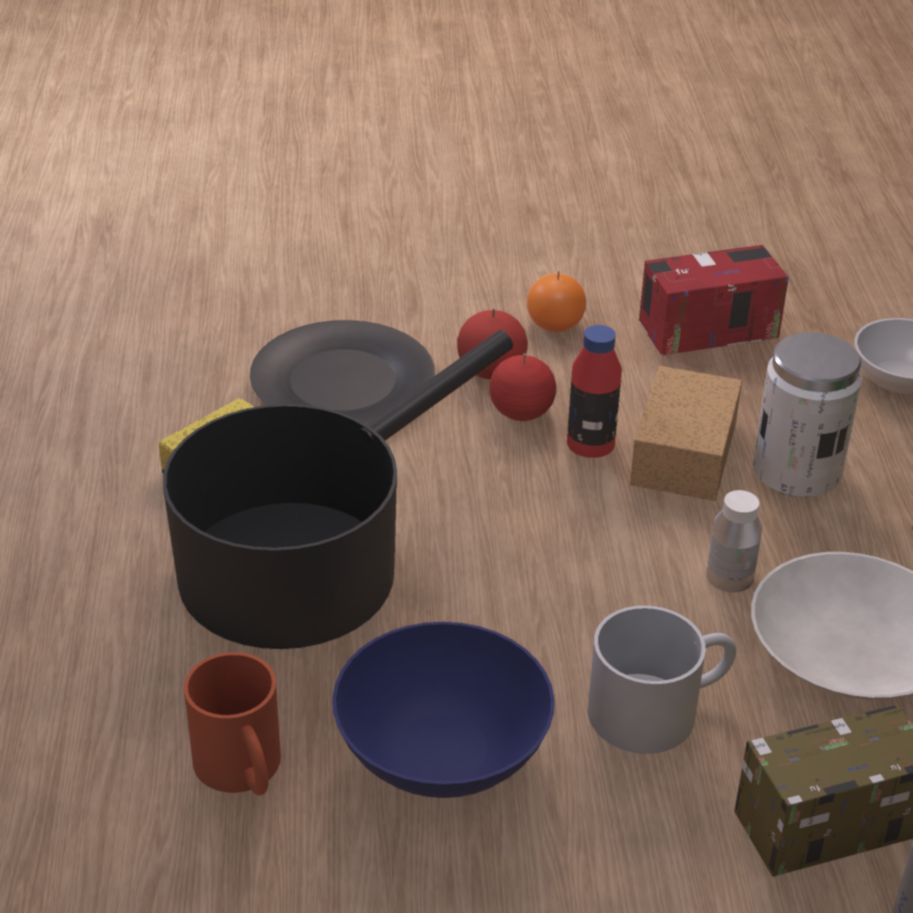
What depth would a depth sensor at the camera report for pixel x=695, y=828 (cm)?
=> 130 centimeters.
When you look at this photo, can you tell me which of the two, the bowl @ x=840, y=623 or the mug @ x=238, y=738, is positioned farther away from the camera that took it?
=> The bowl.
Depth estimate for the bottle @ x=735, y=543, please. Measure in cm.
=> 148 centimeters.
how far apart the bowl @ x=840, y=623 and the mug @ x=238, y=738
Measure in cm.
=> 54 centimeters.
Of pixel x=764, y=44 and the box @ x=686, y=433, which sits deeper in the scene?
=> Pixel x=764, y=44.
